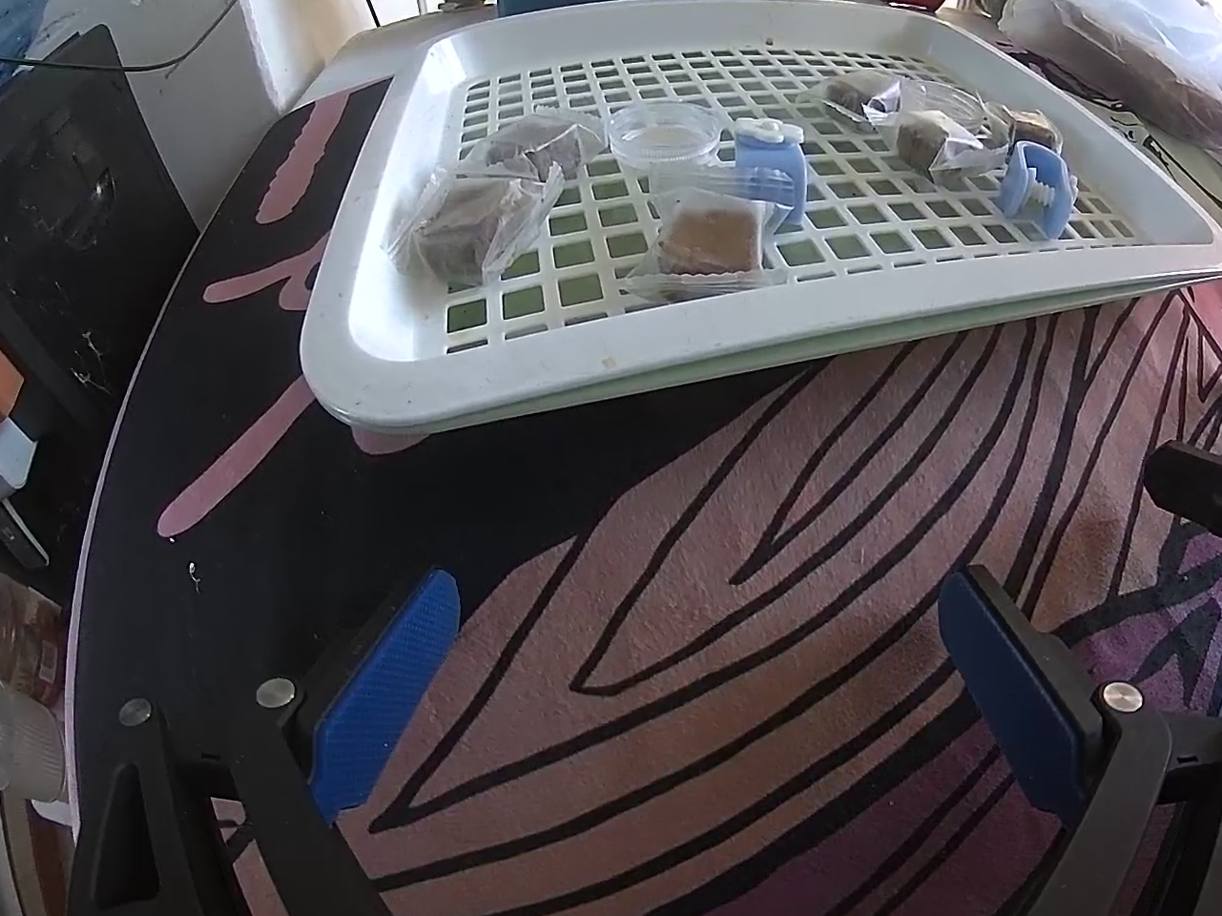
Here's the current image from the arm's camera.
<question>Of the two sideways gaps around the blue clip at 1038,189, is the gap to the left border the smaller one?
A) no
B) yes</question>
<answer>A</answer>
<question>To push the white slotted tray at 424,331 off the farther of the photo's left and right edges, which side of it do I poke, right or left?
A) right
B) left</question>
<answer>B</answer>
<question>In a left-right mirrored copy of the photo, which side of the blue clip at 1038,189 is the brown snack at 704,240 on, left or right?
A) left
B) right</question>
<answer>B</answer>
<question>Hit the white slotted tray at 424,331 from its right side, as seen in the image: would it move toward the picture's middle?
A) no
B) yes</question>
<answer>A</answer>
